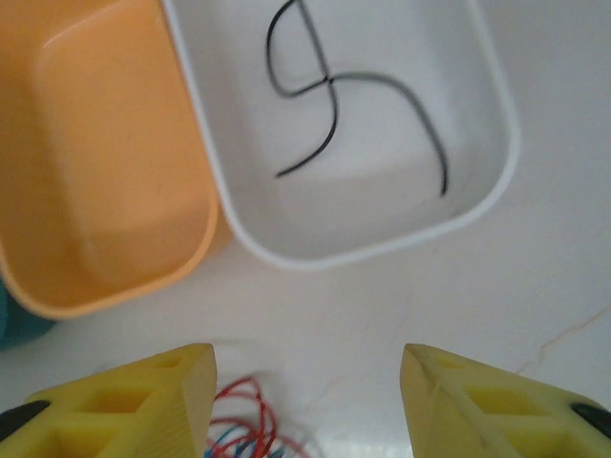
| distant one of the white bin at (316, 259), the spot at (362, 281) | the spot at (362, 281) |
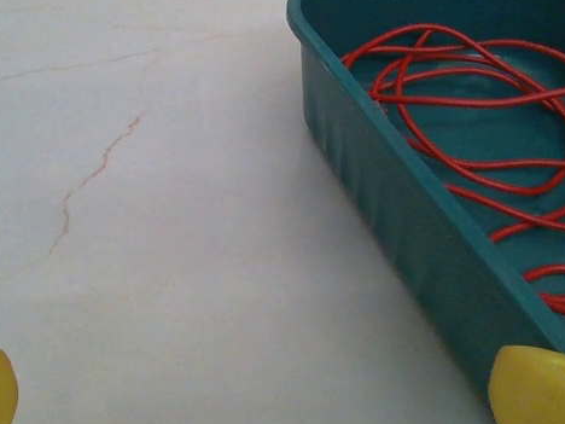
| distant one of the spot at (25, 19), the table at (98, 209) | the spot at (25, 19) |
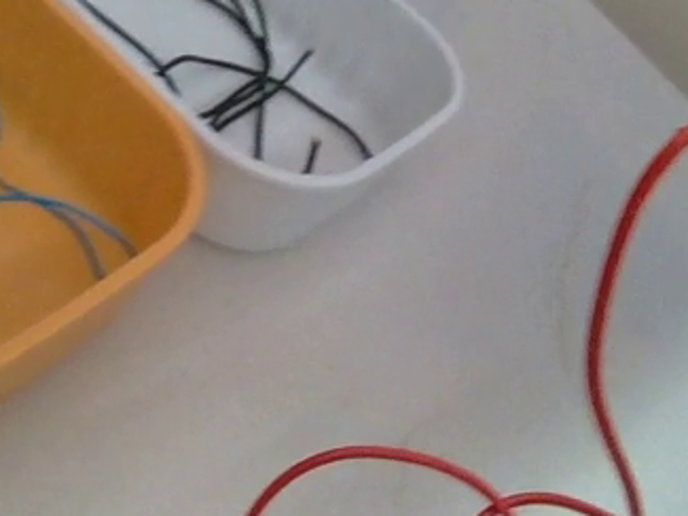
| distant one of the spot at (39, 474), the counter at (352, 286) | the counter at (352, 286) |
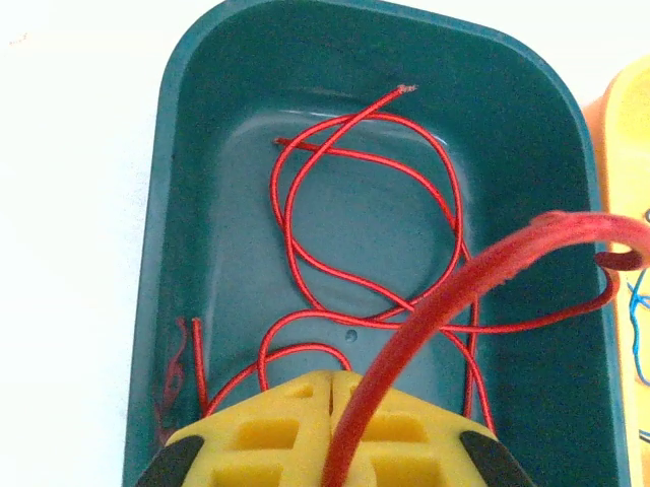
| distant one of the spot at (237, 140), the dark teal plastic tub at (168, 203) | the spot at (237, 140) |
